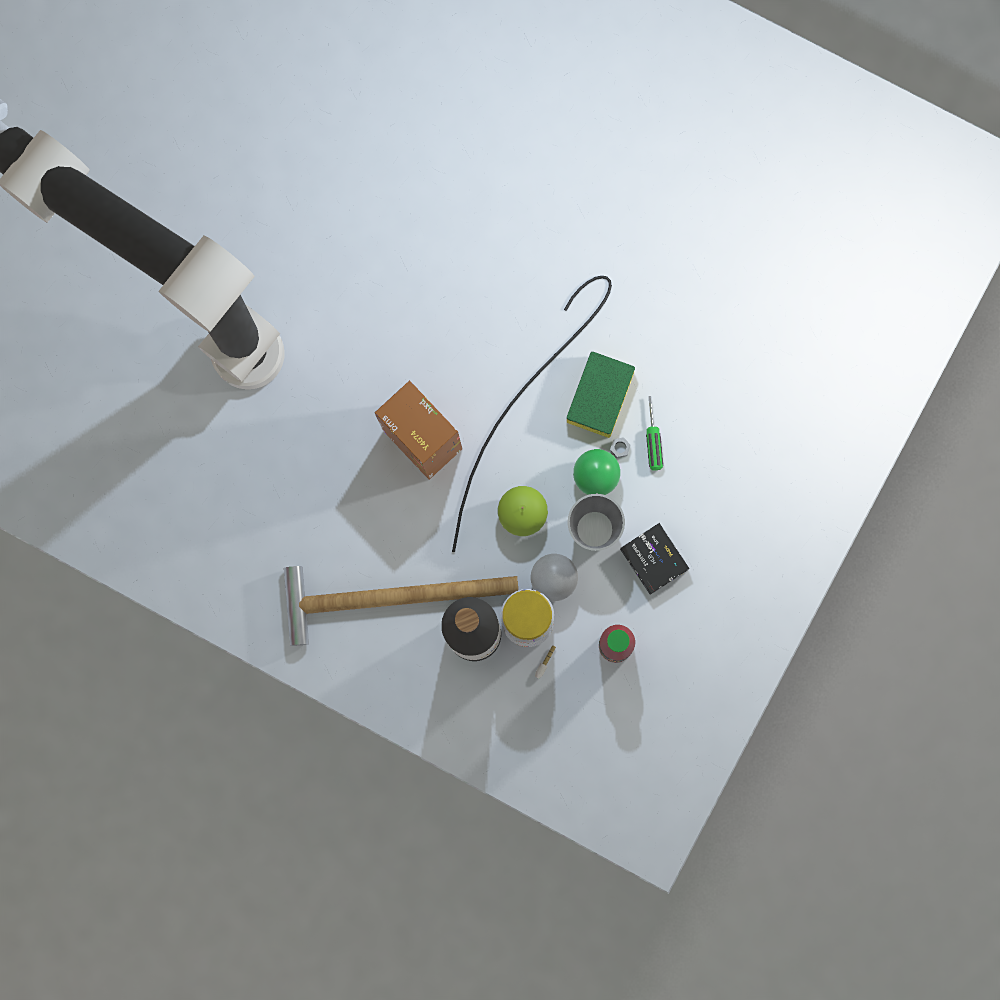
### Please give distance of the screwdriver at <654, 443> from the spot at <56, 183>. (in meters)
0.91 meters

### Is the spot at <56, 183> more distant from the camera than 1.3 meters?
Yes

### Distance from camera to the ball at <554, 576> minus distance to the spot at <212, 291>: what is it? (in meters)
0.45 meters

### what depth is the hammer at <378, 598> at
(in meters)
3.07 meters

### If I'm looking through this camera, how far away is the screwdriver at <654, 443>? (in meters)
3.10 meters

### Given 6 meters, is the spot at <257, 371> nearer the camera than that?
Yes

